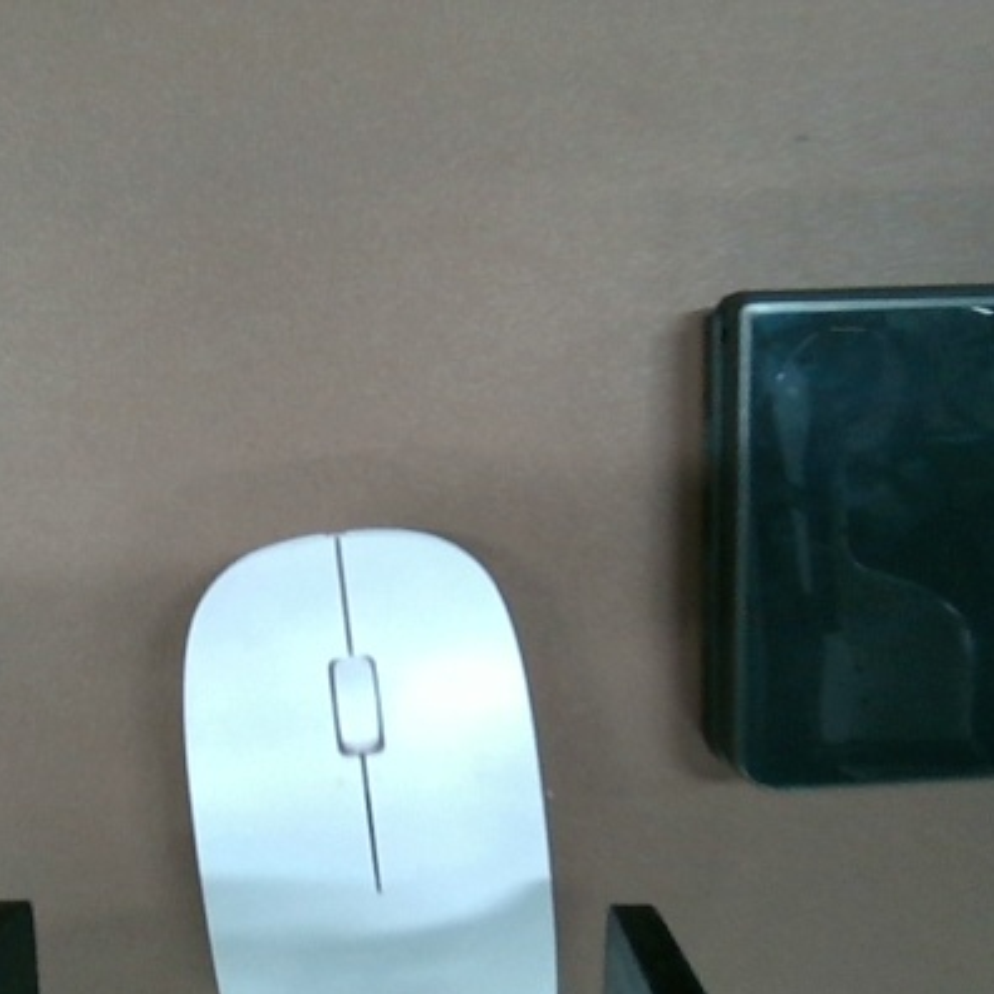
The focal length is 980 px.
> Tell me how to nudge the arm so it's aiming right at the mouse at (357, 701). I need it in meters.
Right by 0.01 metres; up by 0.05 metres
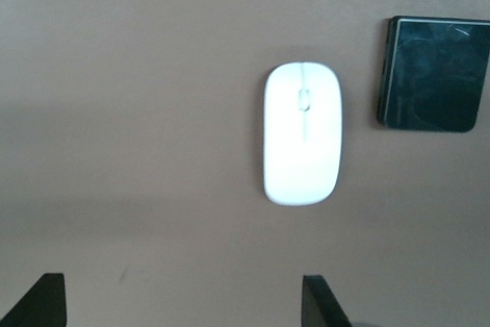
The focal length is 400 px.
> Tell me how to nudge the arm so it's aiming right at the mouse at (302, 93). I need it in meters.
Right by 0.08 metres; up by 0.09 metres
